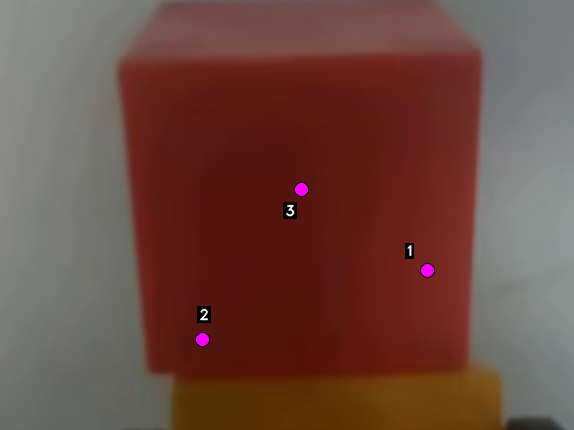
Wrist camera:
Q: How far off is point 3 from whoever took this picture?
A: Approx. 11 centimetres
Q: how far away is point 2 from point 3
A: Approx. 2 centimetres
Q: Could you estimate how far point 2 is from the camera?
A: Approx. 12 centimetres
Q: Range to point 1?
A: Approx. 12 centimetres
